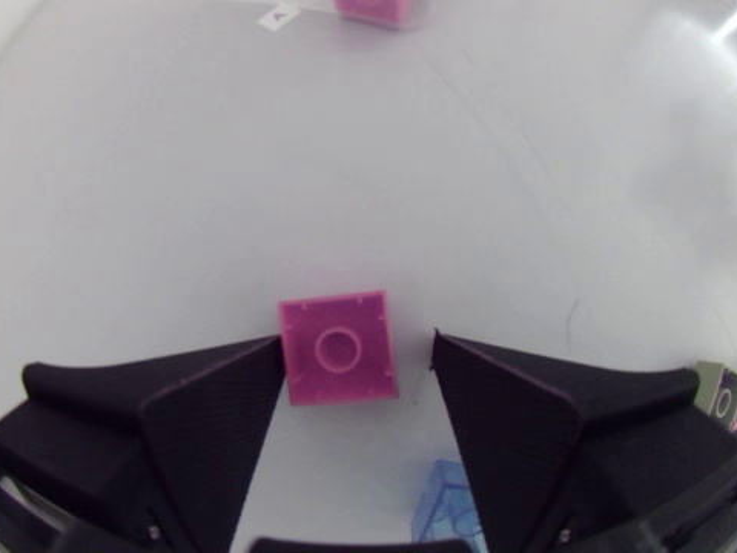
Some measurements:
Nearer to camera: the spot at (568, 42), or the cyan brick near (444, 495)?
The nearer one is the cyan brick near (444, 495).

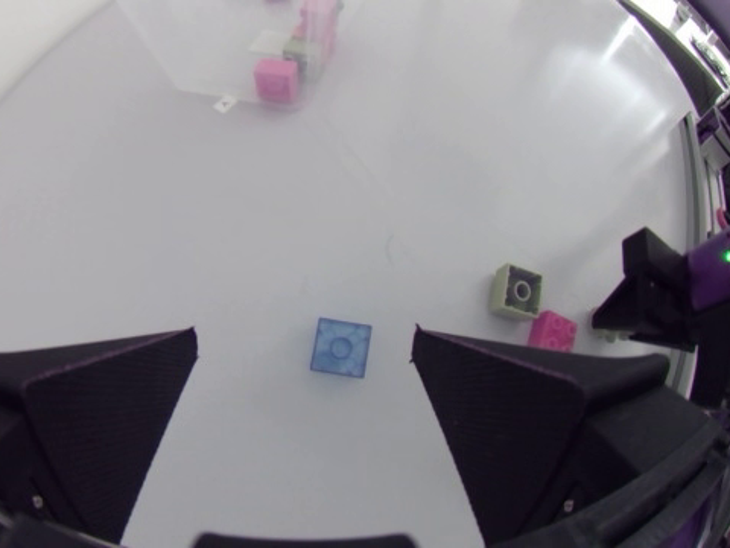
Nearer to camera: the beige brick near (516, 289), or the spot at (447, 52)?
The nearer one is the beige brick near (516, 289).

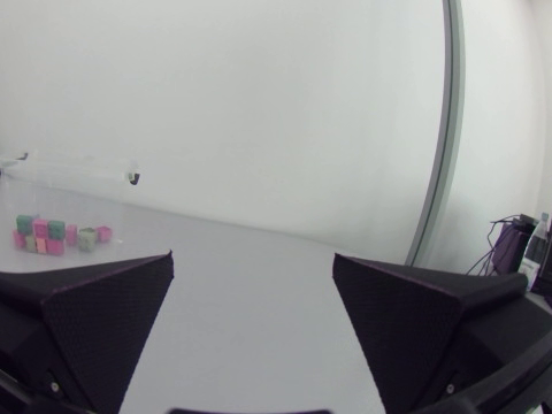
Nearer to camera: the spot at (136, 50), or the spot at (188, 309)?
The nearer one is the spot at (188, 309).

